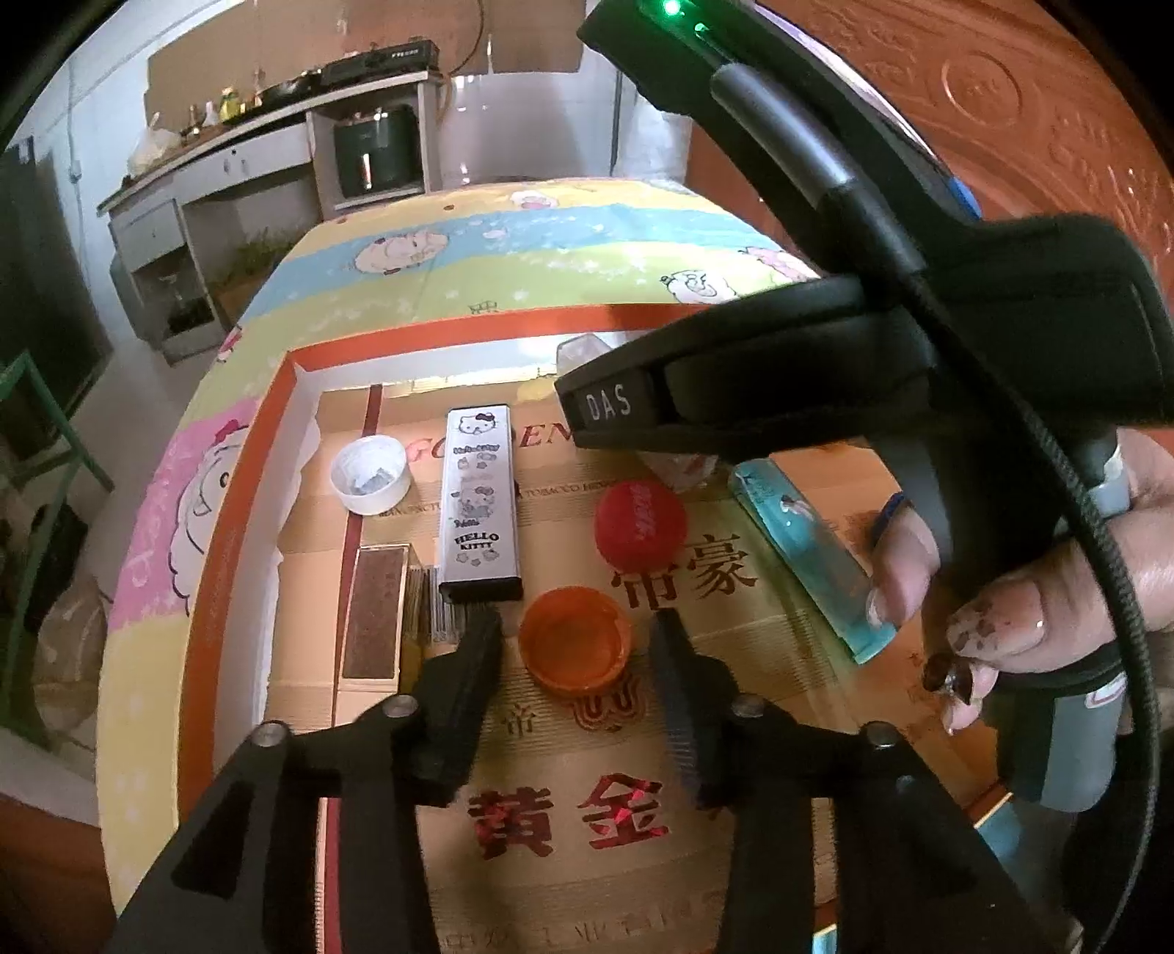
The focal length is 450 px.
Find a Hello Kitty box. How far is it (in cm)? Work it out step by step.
Location: (479, 500)
Endpoints: (440, 506), (517, 502)
Span in pixels = sqrt((517 - 440)**2 + (506 - 502)**2) = 77 px
Actual span ~ 2.5 cm
Depth = focal length * actual span / span in pixels = 450 * 2.5 / 77 = 14.6 cm
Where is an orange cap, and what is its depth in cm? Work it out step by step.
Location: (574, 650)
Endpoints: (518, 642), (633, 642)
Span in pixels = 633 - 518 = 115 px
Actual span ~ 3.1 cm
Depth = focal length * actual span / span in pixels = 450 * 3.1 / 115 = 12.1 cm
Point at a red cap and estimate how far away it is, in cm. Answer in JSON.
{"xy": [640, 523], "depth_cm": 13.8}
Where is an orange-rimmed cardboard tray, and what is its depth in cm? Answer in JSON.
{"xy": [276, 412], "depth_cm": 15.5}
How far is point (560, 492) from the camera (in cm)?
16.2
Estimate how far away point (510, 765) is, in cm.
10.2
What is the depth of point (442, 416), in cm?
18.4
